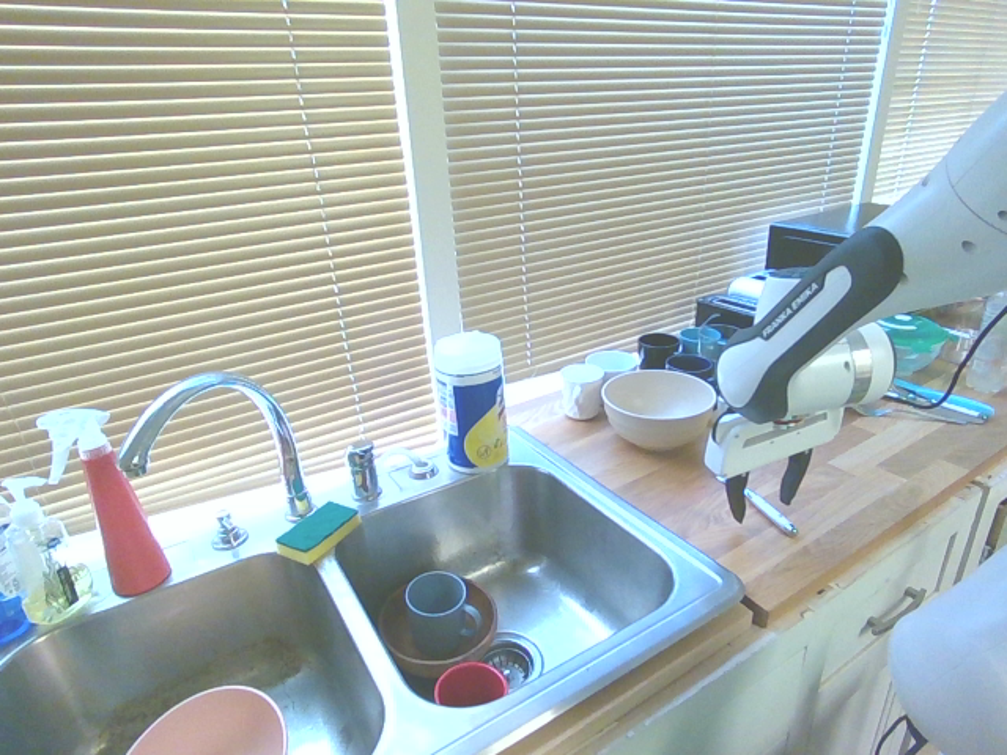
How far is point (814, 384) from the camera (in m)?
0.61
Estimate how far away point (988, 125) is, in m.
0.41
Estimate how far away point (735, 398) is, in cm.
64.0
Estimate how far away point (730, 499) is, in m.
0.84
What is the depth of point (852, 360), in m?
0.62
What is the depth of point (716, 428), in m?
0.76
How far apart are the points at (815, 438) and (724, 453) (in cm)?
15.2
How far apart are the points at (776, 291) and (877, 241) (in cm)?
21.8
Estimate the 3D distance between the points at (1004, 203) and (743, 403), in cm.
27.8
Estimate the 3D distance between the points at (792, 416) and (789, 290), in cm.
14.6
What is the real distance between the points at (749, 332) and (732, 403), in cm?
7.7
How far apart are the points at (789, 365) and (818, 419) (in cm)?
28.5
